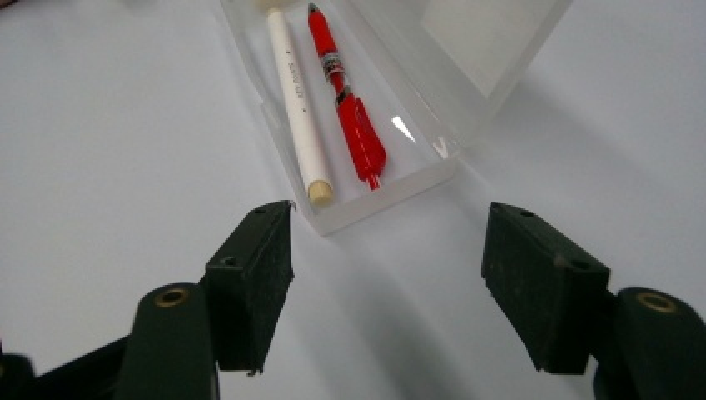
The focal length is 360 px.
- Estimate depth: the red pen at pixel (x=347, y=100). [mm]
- 187 millimetres
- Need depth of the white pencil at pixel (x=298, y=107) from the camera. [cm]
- 19.2 centimetres
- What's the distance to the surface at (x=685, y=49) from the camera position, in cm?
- 18.2 centimetres
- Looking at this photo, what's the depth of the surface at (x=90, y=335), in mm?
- 159 millimetres
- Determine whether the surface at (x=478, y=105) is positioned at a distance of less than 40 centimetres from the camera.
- Yes
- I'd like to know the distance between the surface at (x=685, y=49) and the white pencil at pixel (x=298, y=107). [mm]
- 198 millimetres
